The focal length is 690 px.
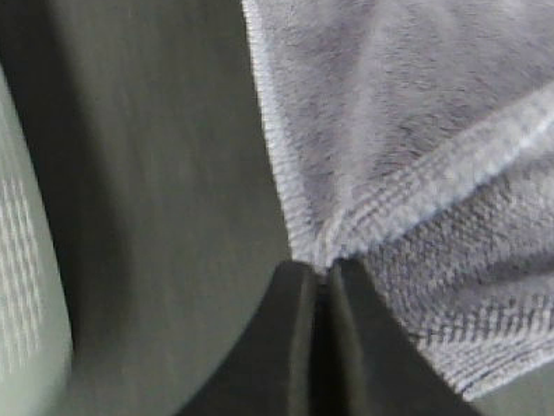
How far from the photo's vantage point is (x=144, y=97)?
365 millimetres

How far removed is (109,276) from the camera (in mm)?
376

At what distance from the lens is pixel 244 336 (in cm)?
9.3

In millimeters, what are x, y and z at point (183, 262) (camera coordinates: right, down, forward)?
(-49, 28, 375)

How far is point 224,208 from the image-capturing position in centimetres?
37.2

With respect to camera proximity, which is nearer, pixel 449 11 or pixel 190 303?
pixel 449 11

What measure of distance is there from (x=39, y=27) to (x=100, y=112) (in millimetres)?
54

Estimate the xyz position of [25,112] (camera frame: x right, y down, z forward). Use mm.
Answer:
(-130, -50, 366)

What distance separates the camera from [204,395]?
8.1 cm

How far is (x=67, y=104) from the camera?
36.6 centimetres

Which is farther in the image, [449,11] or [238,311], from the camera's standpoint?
[238,311]

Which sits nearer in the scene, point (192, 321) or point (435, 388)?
point (435, 388)

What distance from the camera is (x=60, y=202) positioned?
0.371 m

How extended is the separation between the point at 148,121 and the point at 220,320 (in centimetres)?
11.2

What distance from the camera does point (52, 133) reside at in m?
0.367

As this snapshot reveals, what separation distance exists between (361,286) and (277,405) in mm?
33

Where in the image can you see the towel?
(473,79)

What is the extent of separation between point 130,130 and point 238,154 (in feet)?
0.190
